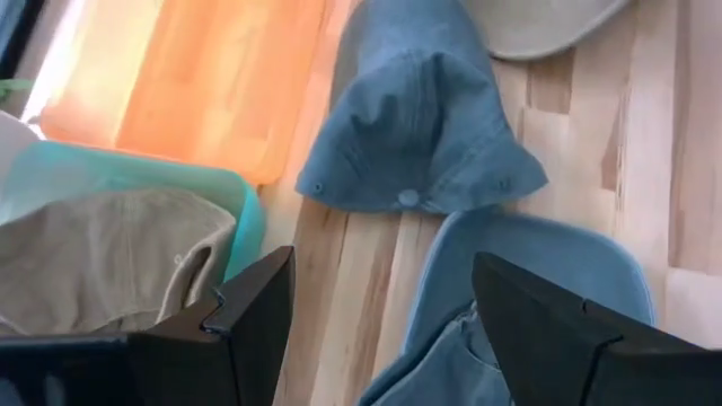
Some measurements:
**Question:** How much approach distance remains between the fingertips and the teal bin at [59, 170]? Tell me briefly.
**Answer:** About 20 centimeters, forward only.

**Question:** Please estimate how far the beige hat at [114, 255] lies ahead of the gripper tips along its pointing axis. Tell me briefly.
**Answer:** 17 centimeters ahead.

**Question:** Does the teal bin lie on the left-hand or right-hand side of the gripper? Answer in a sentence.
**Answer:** It's left for the teal bin.

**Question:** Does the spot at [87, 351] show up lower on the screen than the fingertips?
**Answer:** Yes.

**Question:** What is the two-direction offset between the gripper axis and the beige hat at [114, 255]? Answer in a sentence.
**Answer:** Move 21 centimeters to the left and 8 centimeters down.

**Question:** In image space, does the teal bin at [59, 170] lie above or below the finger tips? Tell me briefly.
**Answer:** The teal bin at [59, 170] appears above the finger tips in the camera image.

